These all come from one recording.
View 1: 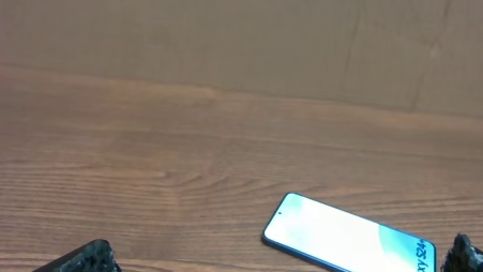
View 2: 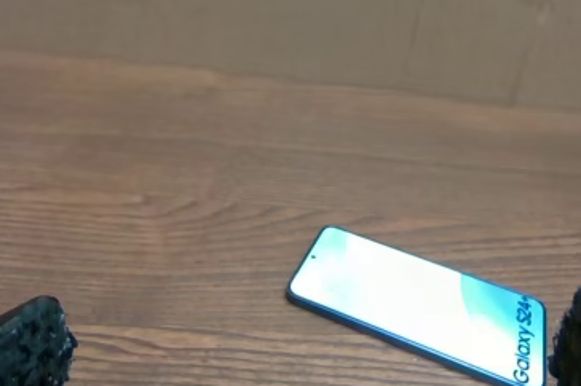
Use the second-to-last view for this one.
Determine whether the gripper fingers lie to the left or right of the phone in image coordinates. left
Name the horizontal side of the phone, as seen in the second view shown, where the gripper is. left
